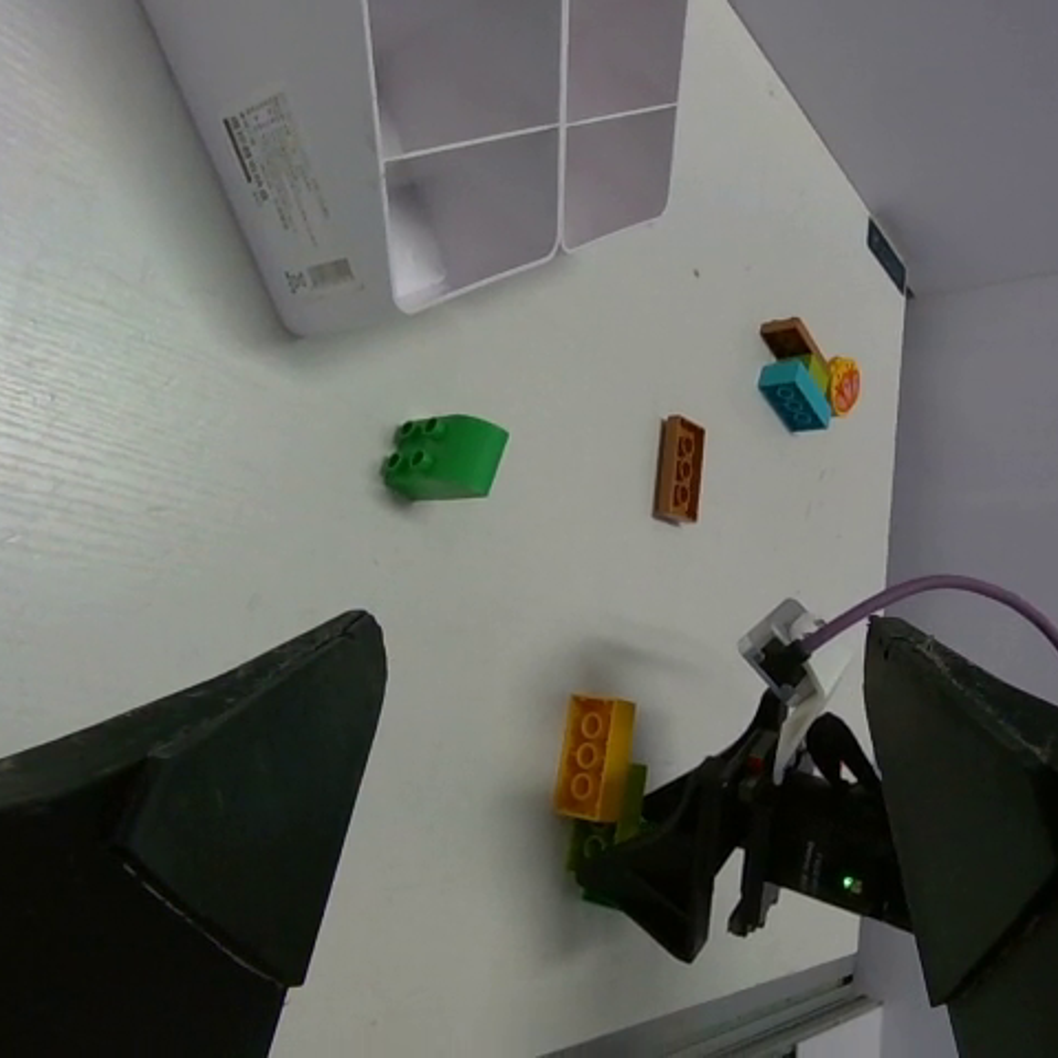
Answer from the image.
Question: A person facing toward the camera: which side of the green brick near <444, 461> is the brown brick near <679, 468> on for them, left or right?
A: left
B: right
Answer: A

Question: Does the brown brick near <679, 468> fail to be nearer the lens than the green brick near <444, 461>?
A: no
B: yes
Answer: B

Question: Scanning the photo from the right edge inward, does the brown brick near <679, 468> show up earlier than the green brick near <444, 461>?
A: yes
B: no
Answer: A

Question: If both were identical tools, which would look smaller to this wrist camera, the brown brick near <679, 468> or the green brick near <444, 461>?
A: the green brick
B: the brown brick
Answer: B

